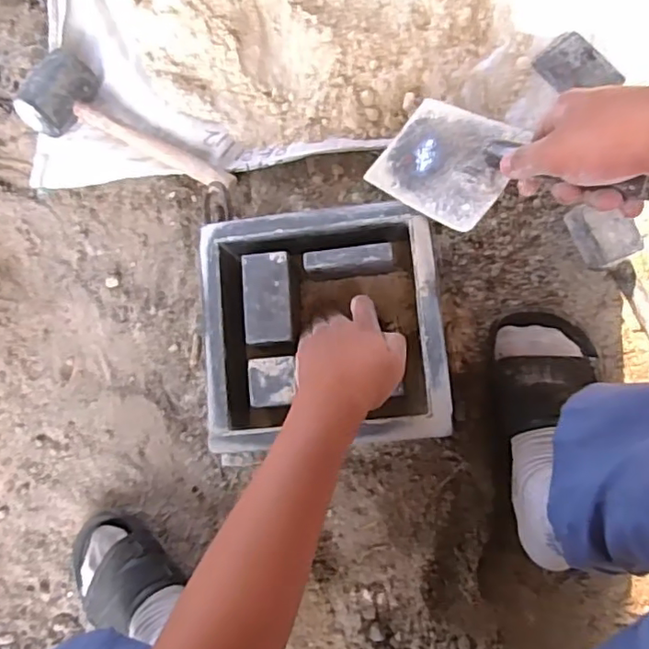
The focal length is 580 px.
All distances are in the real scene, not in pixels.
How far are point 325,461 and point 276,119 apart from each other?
48.6cm

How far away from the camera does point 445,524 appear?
64.1 centimetres

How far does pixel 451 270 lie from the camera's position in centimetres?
70.0

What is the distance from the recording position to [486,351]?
2.210ft

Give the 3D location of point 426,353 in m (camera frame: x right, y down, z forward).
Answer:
(0.100, 0.028, 0.567)

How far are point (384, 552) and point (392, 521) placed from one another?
0.034m

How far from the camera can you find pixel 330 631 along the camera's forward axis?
0.644 metres

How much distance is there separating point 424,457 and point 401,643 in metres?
0.203

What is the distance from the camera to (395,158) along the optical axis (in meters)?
0.579

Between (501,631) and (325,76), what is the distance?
0.688 meters

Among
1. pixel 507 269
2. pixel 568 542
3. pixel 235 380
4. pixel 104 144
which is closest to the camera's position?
pixel 568 542

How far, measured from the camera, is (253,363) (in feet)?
1.945

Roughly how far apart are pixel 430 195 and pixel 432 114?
0.312ft

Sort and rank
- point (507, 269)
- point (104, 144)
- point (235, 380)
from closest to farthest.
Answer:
point (235, 380) → point (507, 269) → point (104, 144)

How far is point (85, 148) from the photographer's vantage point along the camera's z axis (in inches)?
30.32

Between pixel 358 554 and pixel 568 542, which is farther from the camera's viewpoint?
pixel 358 554

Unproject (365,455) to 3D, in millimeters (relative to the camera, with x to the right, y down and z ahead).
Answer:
(49, 154, 680)

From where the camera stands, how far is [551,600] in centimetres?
63.6

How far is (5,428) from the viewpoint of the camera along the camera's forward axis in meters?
0.763

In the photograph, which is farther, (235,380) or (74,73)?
(74,73)

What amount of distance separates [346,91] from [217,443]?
17.94 inches

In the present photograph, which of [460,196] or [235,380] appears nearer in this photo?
[460,196]

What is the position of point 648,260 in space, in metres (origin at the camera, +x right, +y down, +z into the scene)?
(0.378, -0.074, 0.675)
